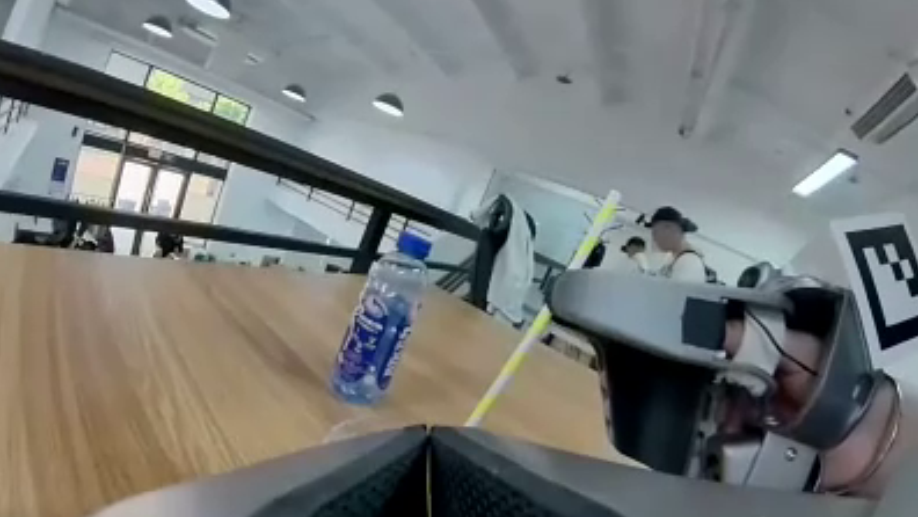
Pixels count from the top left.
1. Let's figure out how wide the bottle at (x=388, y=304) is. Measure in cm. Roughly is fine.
Around 6 centimetres across.
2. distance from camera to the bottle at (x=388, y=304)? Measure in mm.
That's 381 millimetres.
